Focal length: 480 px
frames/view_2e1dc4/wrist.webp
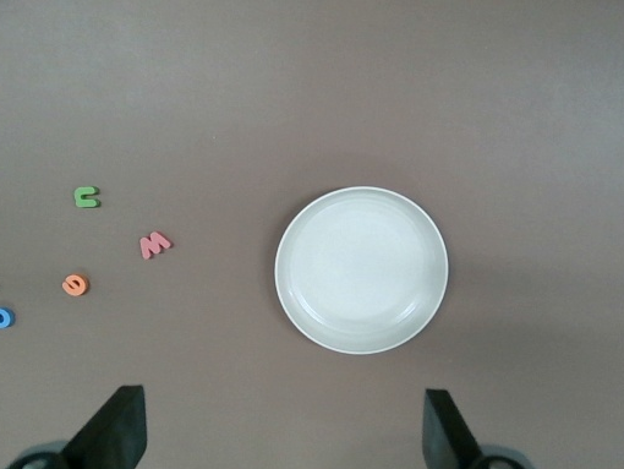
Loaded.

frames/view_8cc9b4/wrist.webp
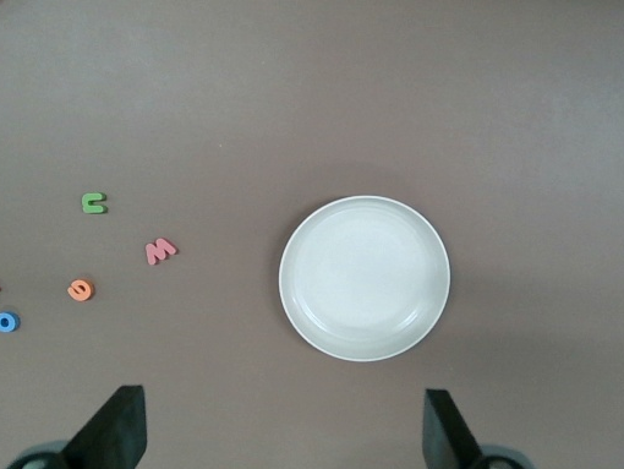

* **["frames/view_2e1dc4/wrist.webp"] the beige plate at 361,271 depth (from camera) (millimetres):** 561
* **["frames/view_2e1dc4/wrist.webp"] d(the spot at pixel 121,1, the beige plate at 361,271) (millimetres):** 401
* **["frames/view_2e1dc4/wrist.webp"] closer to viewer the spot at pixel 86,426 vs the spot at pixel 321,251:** spot at pixel 86,426
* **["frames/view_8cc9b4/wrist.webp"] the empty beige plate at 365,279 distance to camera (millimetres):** 568
